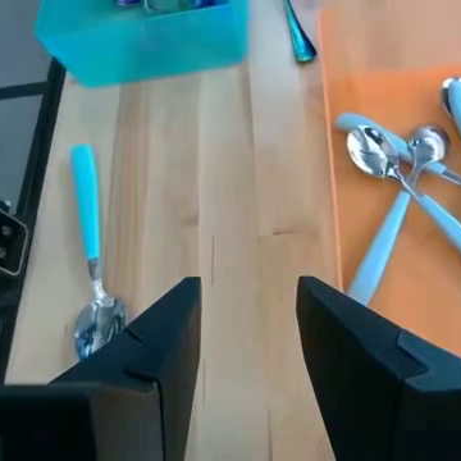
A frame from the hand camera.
1. Imagine someone sliding the slim teal handle at (377, 258) over to the light-blue handle at (83, 165). Right or left, in the image?
A) right
B) left
B) left
2. Would 0.51 meters of travel straight ahead put the fingertips further forward than the light-blue handle at (83, 165)?
A) No
B) Yes
B) Yes
3. Direction in the image for moving the light-blue handle at (83, 165) to the slim teal handle at (377, 258)? Choose up or down.
A) up
B) down
B) down
